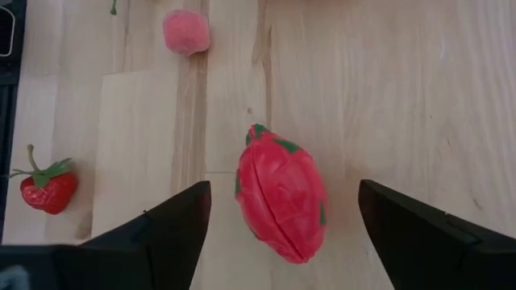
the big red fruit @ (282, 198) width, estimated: 0.05 m
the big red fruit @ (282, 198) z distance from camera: 0.12 m
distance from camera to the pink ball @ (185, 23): 0.17 m
